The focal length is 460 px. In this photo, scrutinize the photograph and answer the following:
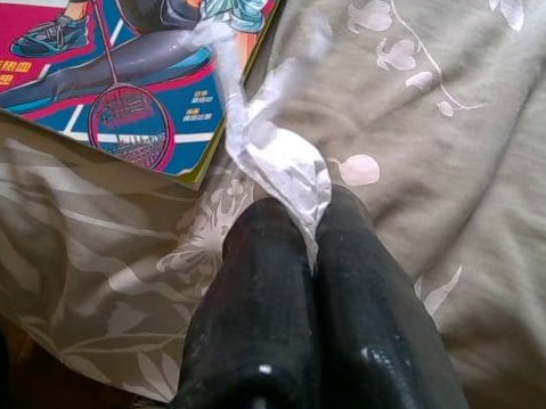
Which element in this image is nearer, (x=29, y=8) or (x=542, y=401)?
(x=29, y=8)

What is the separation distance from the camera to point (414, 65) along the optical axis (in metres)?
0.276

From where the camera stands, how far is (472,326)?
0.272 m

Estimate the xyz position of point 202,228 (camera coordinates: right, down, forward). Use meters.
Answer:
(-0.040, 0.014, 0.257)

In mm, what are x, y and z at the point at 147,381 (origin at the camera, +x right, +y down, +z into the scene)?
(-79, 112, 290)

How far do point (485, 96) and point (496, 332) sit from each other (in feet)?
0.465

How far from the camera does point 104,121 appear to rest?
24.5cm

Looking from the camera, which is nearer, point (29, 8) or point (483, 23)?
point (29, 8)

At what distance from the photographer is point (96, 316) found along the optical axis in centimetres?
28.1

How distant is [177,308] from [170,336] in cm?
2.1

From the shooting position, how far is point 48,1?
0.254 meters

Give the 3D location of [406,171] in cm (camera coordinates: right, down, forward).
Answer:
(7.7, -1.9, 26.6)

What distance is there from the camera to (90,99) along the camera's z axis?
24.7cm

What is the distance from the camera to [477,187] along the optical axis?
0.270 metres

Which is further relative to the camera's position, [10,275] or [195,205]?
[10,275]

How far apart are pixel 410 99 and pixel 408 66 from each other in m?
0.021

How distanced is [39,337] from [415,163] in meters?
0.260

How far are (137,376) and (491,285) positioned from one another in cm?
22.4

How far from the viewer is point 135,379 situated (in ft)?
0.957

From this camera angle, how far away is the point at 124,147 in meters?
0.243

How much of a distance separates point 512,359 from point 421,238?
3.79 inches
